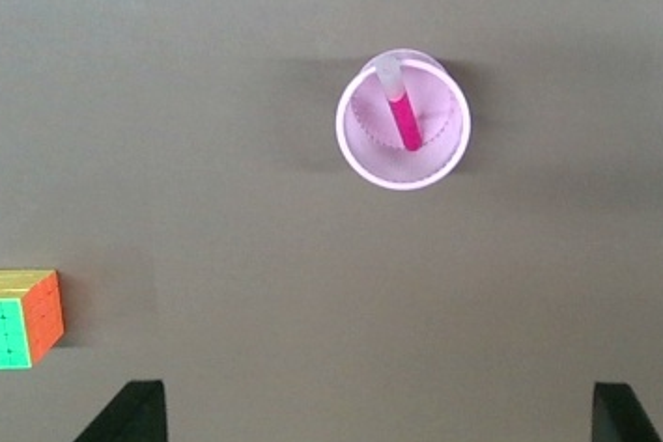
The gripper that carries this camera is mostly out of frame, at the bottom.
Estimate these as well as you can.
Q1. Tell me the along-axis distance from the gripper's tips to the pink cup seen at 353,142.
A1. About 361 millimeters.

Q2. What left-right shift would put the TCP in line with the pink cup seen at 353,142?
A2. Left 42 millimeters.

Q3. In the gripper frame, how far must I translate up or down so I'm aligned with the pink cup seen at 353,142?
A3. Up 39 millimeters.

Q4. Within 40 millimeters, is the end effector aimed at the pink marker seen at 404,110?
A4. No.

Q5. If the hand keeps moving straight where it points, how far until the fingertips are level with the pink marker seen at 404,110?
A5. About 361 millimeters.

